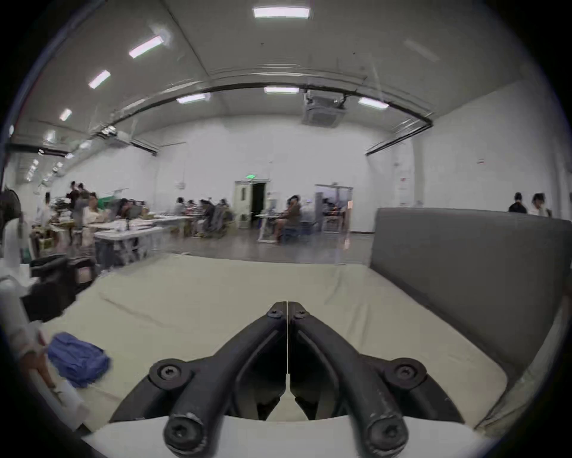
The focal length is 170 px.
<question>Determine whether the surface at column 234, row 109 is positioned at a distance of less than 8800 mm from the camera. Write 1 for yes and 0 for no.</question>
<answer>1</answer>
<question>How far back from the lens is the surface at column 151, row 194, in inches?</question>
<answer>267.2 in</answer>
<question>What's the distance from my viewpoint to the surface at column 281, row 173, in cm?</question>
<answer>697.2 cm</answer>
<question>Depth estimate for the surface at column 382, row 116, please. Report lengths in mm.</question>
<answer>5535 mm</answer>
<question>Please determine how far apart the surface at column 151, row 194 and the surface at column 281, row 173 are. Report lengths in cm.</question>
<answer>673.0 cm</answer>
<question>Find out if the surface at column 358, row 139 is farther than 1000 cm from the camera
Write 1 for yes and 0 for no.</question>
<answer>0</answer>
